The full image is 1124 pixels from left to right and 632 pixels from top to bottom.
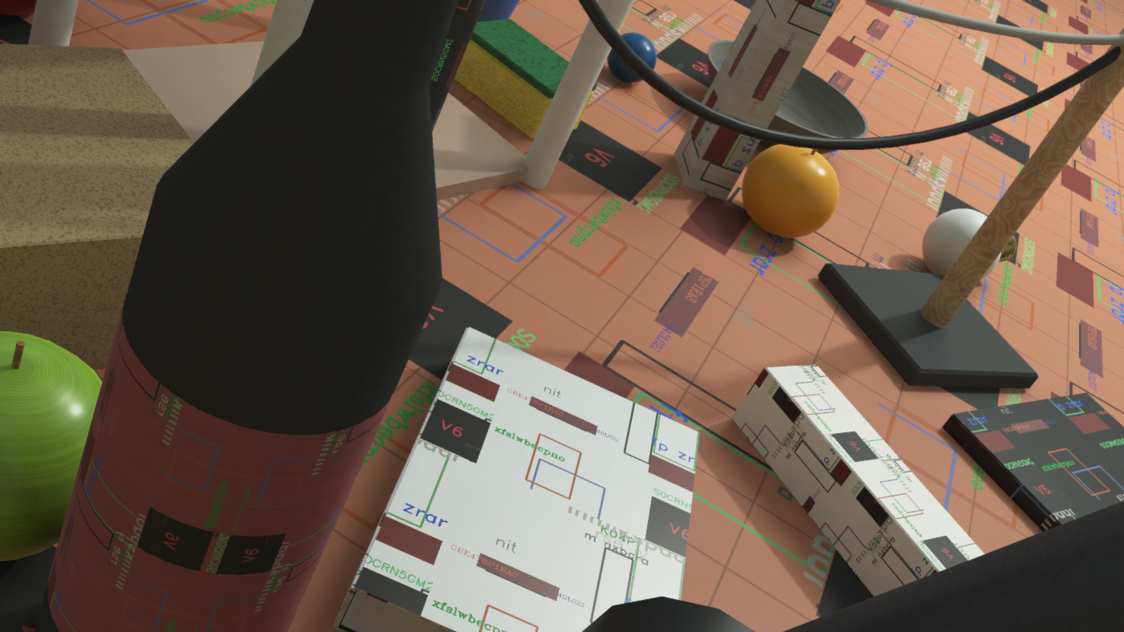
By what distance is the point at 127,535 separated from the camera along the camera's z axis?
1.097ft

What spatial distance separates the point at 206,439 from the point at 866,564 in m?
0.40

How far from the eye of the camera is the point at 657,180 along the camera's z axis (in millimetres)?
890

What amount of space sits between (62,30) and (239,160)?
1.411ft

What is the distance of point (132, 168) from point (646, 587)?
0.28 m

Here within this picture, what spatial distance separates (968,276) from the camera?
83.0cm

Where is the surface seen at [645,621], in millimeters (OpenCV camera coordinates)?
(24, 88, 354)

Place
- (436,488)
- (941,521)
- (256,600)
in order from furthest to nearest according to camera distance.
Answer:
(941,521) > (436,488) > (256,600)

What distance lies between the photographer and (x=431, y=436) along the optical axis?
531 millimetres

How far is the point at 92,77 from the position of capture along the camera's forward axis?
55.7 centimetres

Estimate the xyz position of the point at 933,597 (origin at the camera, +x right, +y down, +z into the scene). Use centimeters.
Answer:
(8.4, 6.3, 27.8)

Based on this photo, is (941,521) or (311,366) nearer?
(311,366)

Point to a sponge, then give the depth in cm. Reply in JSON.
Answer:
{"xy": [512, 74], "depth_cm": 85.1}

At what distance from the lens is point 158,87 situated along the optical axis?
0.69m

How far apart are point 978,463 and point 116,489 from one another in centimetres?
56.8

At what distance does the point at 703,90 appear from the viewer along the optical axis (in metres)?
1.07

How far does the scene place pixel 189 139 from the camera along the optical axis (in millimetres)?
549

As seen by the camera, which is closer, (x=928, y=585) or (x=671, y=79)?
(x=928, y=585)
